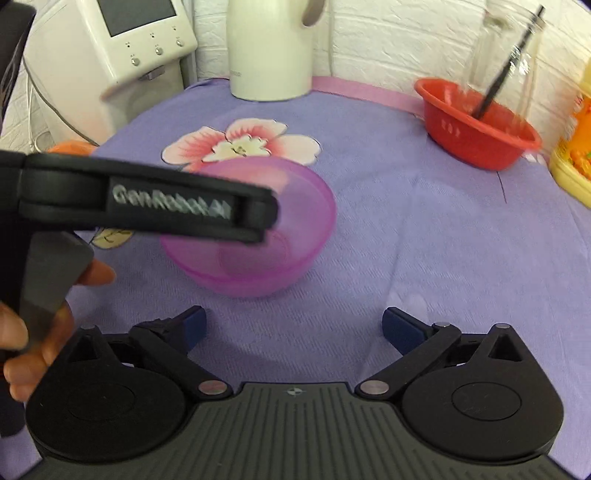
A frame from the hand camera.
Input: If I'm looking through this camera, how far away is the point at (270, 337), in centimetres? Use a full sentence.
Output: The distance from the camera to the point at (270, 337) is 14 centimeters.
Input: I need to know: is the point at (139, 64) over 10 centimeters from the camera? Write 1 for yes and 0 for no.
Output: 1
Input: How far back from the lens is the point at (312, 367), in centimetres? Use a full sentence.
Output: The range from the camera to the point at (312, 367) is 13 centimeters.
